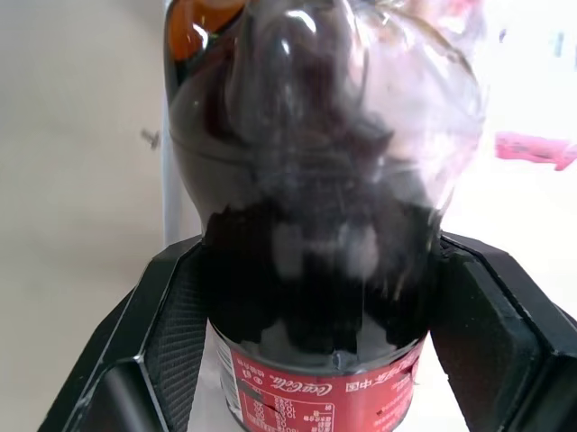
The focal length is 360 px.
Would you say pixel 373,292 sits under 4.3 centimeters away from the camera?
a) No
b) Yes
a)
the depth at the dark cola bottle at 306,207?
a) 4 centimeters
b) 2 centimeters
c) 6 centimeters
c)
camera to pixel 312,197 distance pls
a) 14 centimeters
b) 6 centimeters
b)
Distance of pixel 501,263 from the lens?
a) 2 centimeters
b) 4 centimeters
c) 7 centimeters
c)
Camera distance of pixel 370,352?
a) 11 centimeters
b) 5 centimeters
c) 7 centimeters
c)
